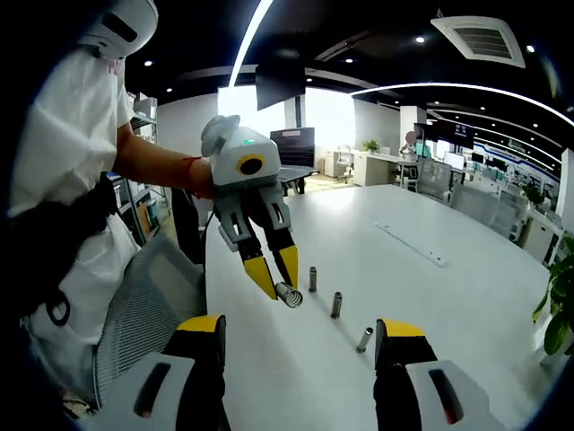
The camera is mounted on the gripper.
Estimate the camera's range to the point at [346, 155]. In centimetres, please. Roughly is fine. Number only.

422

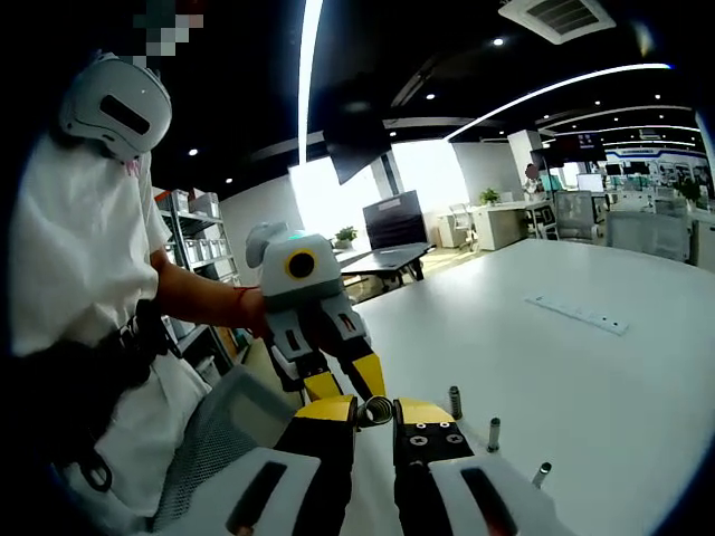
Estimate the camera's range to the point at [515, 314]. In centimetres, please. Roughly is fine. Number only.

48

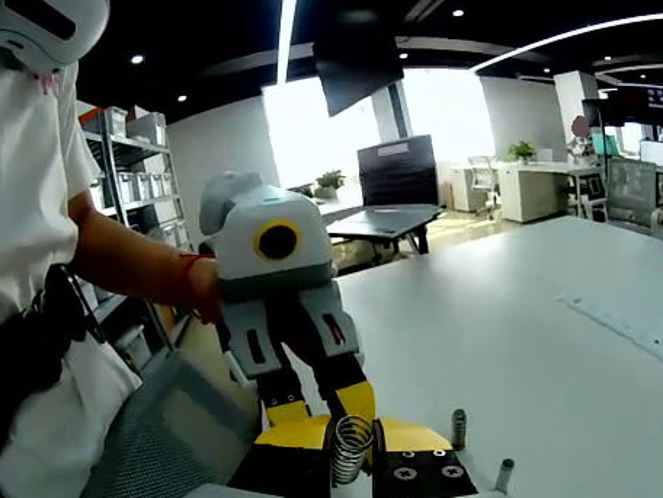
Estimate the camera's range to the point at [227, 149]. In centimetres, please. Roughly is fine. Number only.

398

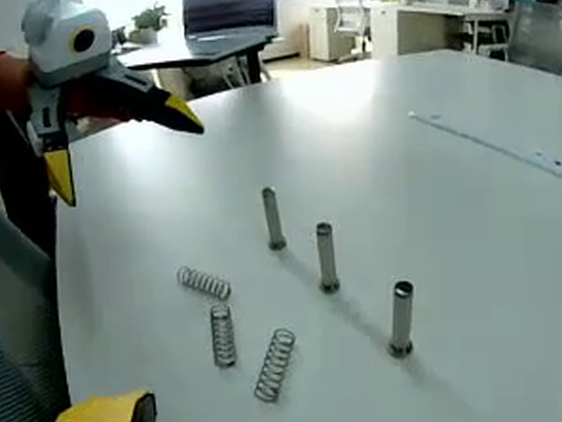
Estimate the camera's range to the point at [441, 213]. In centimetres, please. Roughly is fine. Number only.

39

